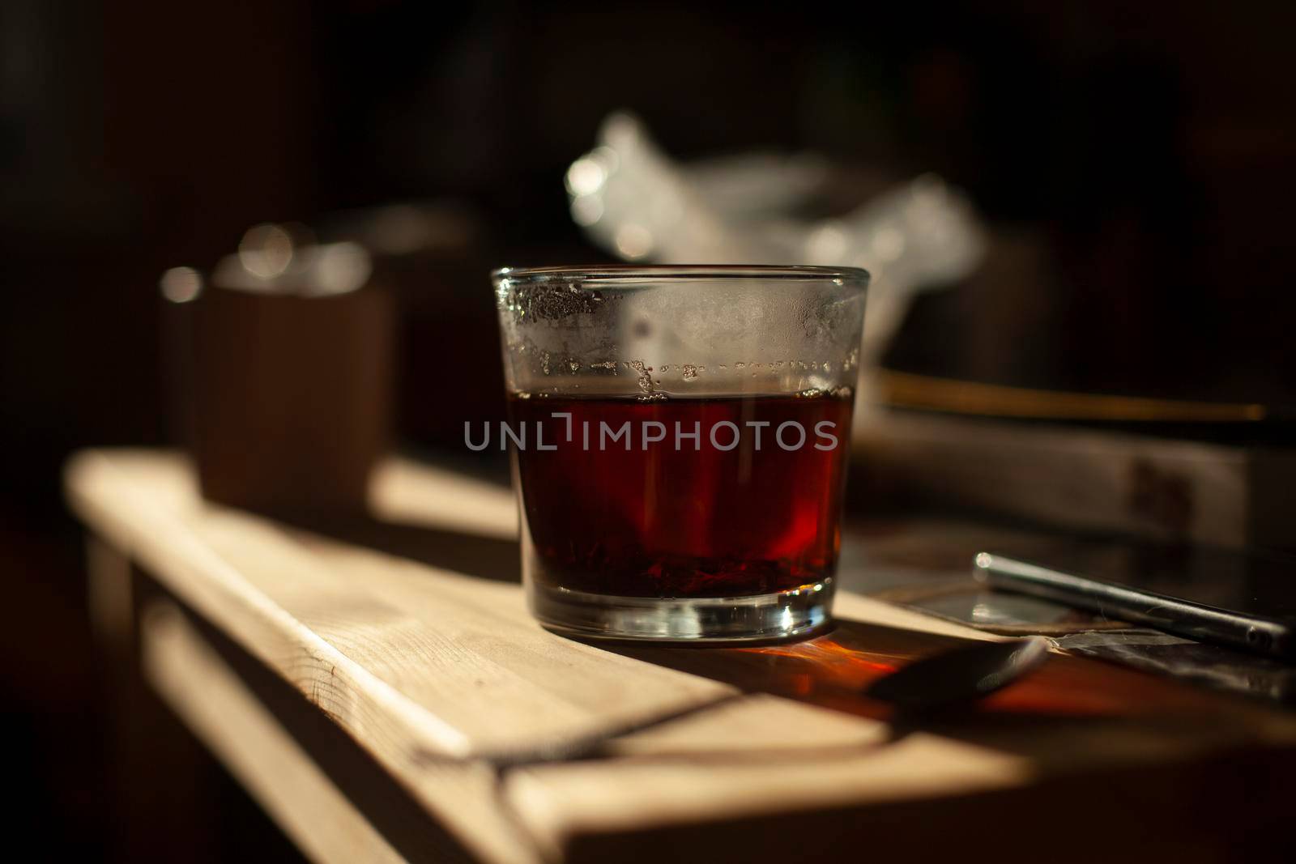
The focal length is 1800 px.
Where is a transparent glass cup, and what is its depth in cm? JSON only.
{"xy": [679, 444], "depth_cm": 39.6}
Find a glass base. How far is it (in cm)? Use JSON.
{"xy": [686, 615], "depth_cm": 39.1}
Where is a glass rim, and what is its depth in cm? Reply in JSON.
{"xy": [686, 272], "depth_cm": 38.7}
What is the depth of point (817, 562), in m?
0.408
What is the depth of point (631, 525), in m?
0.398
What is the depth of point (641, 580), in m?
0.396
